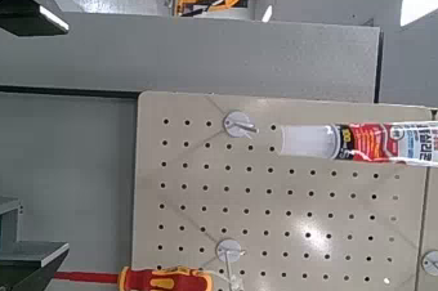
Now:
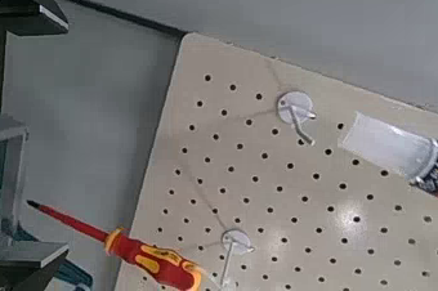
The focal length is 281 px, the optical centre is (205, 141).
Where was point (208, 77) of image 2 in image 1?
[166, 121]
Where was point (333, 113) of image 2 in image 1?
[265, 120]
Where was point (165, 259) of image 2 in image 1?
[177, 273]
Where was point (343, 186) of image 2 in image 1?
[291, 171]
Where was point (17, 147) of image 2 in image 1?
[13, 220]
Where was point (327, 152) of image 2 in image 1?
[271, 149]
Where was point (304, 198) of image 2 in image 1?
[268, 191]
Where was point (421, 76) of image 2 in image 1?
[310, 80]
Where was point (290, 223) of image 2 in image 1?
[265, 216]
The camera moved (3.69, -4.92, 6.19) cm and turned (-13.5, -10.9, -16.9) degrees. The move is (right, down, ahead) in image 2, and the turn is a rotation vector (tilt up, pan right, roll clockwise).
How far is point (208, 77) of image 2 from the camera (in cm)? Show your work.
Match in image 1: (166, 121)
Lens distortion: small
Corrected for the turn = (166, 121) rotated by (13.5, 10.9, 16.9) degrees = (236, 50)
Shift in x = 236 - 208 = 28 px
Pixels from centre = 236 - 205 = 31 px
Depth = (focal length * move right - pixels from centre * move ahead) / shift = (281 * 3.69 - 31 * 6.19) / 28 = (1036.89 - 191.89) / 28 = 845 / 28 = 30.2 cm
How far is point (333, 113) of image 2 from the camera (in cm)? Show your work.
Match in image 1: (265, 120)
Lens distortion: small
Corrected for the turn = (265, 120) rotated by (13.5, 10.9, 16.9) degrees = (342, 77)
Shift in y = 77 - 113 = -36 px
Pixels from centre = 77 - 141 = -64 px
Depth = (focal length * move down - pixels from centre * move ahead) / shift = (281 * (-4.92) - (-64) * 6.19) / (-36) = (-1382.52 - (-396.16)) / (-36) = -986.36 / (-36) = 27.4 cm
